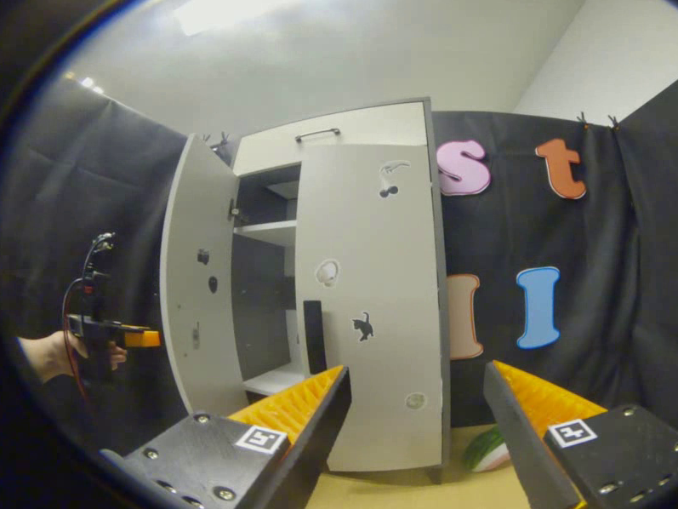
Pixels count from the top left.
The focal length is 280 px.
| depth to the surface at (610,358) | 531 millimeters. |
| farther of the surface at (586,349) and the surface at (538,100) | The surface at (538,100). |
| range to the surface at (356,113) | 591 millimeters. |
